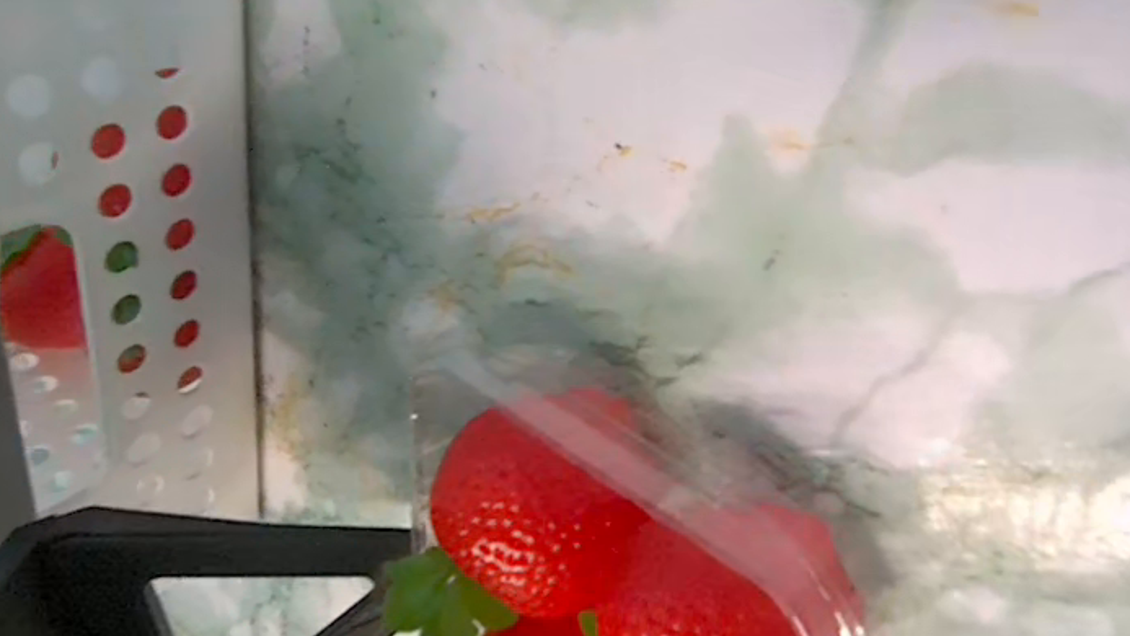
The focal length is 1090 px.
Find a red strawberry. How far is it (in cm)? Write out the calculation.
Pixel: (535, 524)
Endpoints: (479, 585), (569, 460)
Apparent span = sqrt((569 - 479)**2 + (585 - 460)**2) = 154 px
Real span ~ 2.7 cm
Distance from the camera = focal length * real span / apparent span = 1090 * 2.7 / 154 = 19.1 cm
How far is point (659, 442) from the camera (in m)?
0.201
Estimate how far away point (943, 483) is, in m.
0.164
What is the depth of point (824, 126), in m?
0.161
